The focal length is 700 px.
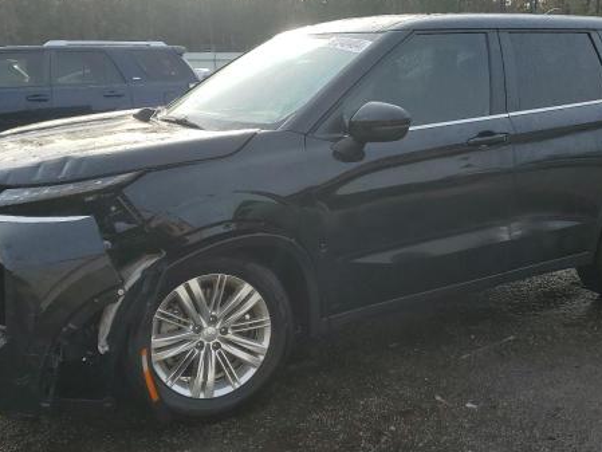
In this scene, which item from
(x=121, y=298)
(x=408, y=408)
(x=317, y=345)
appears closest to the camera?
(x=121, y=298)

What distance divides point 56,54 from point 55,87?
46 cm

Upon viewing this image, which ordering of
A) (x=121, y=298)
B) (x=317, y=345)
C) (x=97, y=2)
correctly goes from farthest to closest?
1. (x=97, y=2)
2. (x=317, y=345)
3. (x=121, y=298)

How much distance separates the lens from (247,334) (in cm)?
327

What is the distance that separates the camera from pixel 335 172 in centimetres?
330

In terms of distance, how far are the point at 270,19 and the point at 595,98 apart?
78.4m

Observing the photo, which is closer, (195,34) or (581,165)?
(581,165)

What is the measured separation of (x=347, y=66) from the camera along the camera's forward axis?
3492 millimetres

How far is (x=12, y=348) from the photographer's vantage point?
270 centimetres

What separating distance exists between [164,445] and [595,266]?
303 cm

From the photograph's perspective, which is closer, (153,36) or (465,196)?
(465,196)

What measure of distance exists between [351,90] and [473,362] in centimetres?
164

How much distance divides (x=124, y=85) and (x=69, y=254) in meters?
7.41

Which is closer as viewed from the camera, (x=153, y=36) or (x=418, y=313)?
(x=418, y=313)

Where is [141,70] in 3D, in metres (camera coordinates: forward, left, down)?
(9.83, 2.23, -2.18)

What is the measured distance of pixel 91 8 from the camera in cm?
7332

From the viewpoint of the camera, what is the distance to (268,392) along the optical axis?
3.51 m

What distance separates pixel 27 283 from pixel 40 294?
0.06 m

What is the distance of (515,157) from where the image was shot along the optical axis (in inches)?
153

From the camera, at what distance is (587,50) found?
4411 millimetres

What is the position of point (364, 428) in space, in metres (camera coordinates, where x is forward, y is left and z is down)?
(3.16, -0.29, 0.92)

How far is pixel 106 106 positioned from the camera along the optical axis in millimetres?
9482

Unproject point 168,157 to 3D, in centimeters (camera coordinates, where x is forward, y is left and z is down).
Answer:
(296, 56, -29)
